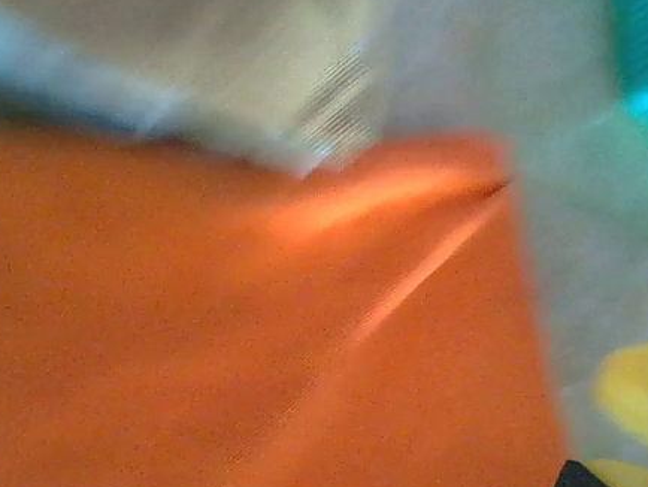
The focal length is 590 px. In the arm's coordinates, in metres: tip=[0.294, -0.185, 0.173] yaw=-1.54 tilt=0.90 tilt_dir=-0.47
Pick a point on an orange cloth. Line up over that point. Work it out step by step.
Orange cloth: pixel (176, 359)
Going straight down, the gripper lands at: (82, 430)
Gap right in the picture ~ 0.033 m
Gap up in the picture ~ 0.026 m
Picture right, in the arm's axes = (cos(yaw), sin(yaw)) = (cos(-1.54), sin(-1.54)) = (0.031, -1.000)
Picture up, in the arm's axes = (-sin(yaw), cos(yaw)) = (1.000, 0.031)
Move = gap right * picture right + gap up * picture up = 0.033 * (0.031, -1.000) + 0.026 * (1.000, 0.031) = (0.027, -0.032) m
Goal = tip + move = (0.294, -0.185) + (0.027, -0.032) = (0.321, -0.217) m
Distance to move = sqrt(0.027**2 + (-0.032)**2) = 0.042 m
Lined up before moving (within 0.02 m)? 0.042 >= 0.02, so no
